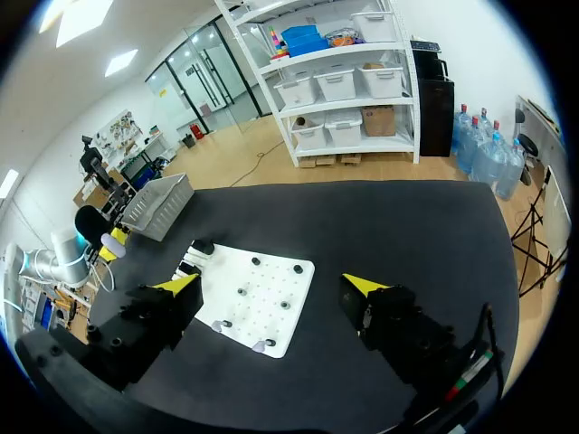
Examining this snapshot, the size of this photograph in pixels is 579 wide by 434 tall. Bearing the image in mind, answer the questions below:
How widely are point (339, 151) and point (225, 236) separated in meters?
1.415

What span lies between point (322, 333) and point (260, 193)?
35.0 cm

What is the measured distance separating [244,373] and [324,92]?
5.104 ft

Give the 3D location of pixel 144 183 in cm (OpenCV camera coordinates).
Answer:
(-272.4, -57.1, 319.1)

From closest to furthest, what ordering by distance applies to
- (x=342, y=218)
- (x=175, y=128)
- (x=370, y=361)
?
(x=370, y=361) → (x=342, y=218) → (x=175, y=128)

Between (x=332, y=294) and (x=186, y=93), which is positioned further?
(x=186, y=93)

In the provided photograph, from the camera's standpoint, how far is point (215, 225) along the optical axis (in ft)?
1.483

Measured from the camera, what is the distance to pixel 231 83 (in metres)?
3.010

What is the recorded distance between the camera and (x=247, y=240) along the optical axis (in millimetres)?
378

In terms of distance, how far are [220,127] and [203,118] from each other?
50.0 cm

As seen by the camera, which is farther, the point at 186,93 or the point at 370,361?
the point at 186,93

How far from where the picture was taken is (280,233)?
1.182 feet

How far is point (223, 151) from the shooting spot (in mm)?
2877

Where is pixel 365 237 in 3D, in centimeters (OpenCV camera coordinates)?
(14.1, 4.3, 28.6)

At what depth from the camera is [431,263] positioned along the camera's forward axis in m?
0.207

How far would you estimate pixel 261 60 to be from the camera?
4.638ft

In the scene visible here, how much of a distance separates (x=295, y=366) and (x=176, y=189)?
56.8 cm

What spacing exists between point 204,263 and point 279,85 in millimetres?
1418

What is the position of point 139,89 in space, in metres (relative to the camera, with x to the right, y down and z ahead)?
(-3.526, -3.123, 3.158)

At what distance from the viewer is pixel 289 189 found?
43.9 cm

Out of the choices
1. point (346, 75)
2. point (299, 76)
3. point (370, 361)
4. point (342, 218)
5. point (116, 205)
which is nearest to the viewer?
point (370, 361)

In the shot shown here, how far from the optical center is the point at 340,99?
120.4 cm

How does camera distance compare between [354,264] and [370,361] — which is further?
[354,264]
